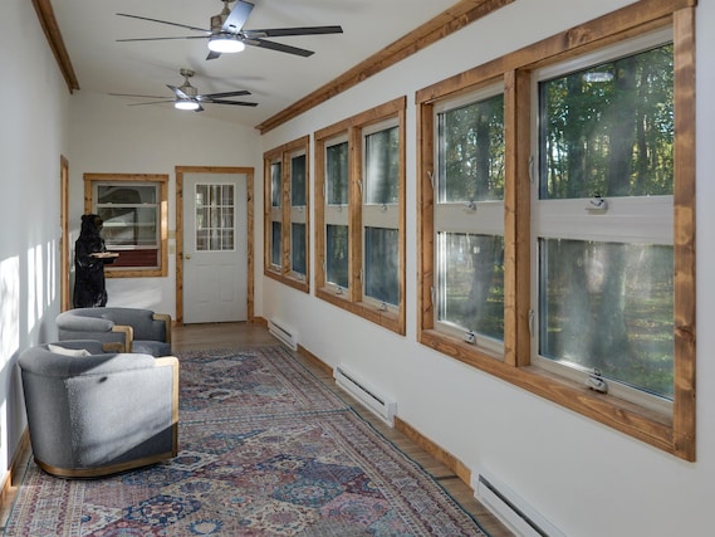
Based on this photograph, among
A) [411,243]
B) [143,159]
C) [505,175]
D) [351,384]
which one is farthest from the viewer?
[143,159]

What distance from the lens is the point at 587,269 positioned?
9.96ft

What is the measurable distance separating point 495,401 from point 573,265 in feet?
2.87

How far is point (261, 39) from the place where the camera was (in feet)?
14.2

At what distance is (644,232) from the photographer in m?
2.64

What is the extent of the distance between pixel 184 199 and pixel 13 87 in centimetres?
553

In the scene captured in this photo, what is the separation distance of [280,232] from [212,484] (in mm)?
5208

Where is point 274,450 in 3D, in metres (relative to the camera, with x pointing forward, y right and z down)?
(4.41, -0.52, 1.14)

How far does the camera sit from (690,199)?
2.30 meters

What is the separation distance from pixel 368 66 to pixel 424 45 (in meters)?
1.03

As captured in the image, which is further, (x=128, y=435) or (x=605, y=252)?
(x=128, y=435)

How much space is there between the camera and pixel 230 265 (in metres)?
9.83

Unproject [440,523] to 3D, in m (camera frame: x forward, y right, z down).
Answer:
(3.34, 0.40, 1.21)

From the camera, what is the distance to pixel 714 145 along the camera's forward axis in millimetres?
2212

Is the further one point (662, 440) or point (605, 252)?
point (605, 252)

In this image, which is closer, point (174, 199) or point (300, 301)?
point (300, 301)

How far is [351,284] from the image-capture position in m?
5.96

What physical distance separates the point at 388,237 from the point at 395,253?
0.59 feet

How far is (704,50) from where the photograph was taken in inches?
88.5

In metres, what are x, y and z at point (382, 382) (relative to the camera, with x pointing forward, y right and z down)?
(5.24, 0.19, 0.85)

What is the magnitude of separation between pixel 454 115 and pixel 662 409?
7.58 feet

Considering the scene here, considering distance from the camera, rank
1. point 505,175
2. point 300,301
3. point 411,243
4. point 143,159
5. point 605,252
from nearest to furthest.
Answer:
1. point 605,252
2. point 505,175
3. point 411,243
4. point 300,301
5. point 143,159

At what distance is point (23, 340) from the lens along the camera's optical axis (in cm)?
439
